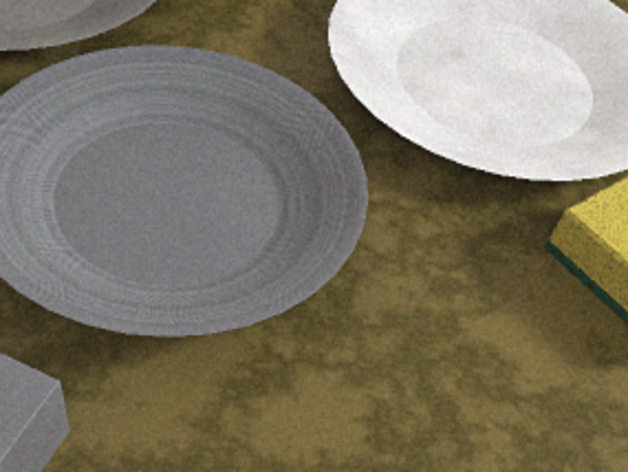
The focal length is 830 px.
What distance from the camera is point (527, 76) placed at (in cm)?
59.0

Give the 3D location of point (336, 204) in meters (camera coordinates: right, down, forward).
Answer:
(0.012, -0.016, 0.462)

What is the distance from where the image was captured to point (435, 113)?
1.799ft

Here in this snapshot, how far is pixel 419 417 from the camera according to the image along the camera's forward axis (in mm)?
397

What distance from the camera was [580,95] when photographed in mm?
583

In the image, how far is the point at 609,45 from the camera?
611 millimetres

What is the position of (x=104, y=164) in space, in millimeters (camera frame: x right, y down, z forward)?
(-120, -40, 475)

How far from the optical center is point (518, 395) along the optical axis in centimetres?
41.4

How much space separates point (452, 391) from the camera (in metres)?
0.41

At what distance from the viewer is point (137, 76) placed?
511 millimetres

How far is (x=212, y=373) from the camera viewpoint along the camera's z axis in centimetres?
39.6

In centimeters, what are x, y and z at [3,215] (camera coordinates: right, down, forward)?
(-16.1, -1.0, 42.4)
